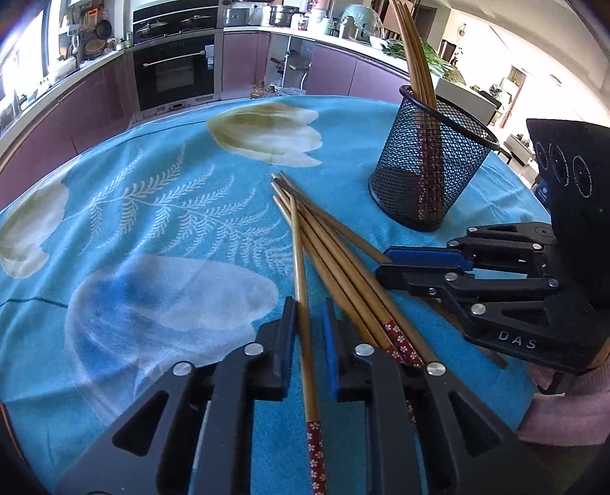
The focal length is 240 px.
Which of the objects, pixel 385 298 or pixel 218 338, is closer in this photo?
pixel 218 338

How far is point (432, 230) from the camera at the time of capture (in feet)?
0.617

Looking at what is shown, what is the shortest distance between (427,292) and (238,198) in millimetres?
146

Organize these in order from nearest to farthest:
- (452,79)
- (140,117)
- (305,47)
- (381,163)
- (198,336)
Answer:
(198,336) → (381,163) → (452,79) → (305,47) → (140,117)

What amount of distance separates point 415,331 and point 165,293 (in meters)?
0.151

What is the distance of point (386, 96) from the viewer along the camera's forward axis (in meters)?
0.743

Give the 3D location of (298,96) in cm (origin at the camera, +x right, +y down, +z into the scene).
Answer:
(-1.2, -20.9, 28.0)

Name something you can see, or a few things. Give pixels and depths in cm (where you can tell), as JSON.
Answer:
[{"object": "single chopstick", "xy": [303, 289], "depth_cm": 13.3}, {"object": "black mesh cup", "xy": [431, 168]}, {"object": "oven", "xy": [174, 72], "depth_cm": 143.9}, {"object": "table", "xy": [172, 213], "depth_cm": 15.1}]

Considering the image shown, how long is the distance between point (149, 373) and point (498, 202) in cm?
41.4

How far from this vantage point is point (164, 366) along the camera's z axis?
0.095 meters

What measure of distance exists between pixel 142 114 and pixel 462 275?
2557 millimetres

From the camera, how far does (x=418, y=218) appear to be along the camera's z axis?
0.178 m

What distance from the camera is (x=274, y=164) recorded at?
0.203 meters

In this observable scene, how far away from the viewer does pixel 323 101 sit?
0.287 metres

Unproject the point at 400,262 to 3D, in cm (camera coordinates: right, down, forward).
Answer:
(5.6, 1.0, 13.3)

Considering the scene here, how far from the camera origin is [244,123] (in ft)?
0.738

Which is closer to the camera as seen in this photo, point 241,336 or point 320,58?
point 241,336

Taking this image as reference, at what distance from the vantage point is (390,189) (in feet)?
0.591
